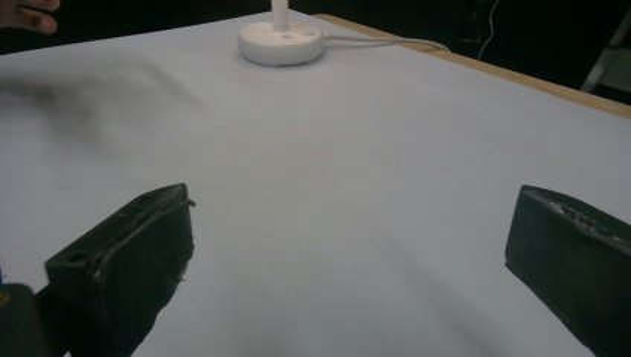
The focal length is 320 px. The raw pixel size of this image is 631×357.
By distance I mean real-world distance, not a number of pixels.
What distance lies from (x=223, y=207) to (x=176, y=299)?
2.73 inches

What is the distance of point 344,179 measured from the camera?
0.810 feet

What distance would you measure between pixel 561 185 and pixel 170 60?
0.452 meters

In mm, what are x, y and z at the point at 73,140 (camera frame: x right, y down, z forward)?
(-210, -33, 279)

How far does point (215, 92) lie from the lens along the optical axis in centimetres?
35.5

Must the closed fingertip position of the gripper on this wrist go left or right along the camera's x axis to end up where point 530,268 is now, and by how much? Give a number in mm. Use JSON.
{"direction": "right", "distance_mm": 44}

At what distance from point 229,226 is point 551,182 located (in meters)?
0.244

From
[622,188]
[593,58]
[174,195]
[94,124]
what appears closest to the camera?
[174,195]

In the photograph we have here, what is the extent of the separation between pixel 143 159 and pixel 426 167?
228 millimetres

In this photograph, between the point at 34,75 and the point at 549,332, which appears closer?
the point at 549,332

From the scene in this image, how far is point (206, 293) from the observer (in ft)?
0.561

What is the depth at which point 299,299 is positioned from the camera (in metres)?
0.170

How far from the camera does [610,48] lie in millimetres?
1474

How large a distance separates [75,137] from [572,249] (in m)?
0.346

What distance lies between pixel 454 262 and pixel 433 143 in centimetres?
12.8

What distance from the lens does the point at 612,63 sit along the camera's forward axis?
151.1 cm

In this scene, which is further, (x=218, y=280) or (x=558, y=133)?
(x=558, y=133)

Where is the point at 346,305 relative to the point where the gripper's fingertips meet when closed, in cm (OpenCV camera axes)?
(0.7, 6.0, 5.5)

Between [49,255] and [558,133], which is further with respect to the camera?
[558,133]

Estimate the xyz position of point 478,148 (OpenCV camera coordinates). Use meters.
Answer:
(0.144, -0.027, 0.283)

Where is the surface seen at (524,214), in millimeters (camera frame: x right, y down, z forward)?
(52, 9, 79)

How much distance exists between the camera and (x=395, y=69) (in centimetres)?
42.0

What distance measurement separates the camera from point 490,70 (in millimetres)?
454

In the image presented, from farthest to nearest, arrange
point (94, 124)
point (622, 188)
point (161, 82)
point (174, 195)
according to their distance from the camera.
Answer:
point (161, 82) > point (94, 124) > point (622, 188) > point (174, 195)

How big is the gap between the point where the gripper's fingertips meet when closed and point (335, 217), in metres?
0.105

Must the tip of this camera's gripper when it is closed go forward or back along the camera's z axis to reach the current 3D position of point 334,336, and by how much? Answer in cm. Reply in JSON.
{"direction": "forward", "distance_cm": 4.3}

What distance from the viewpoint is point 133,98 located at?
34.1 cm
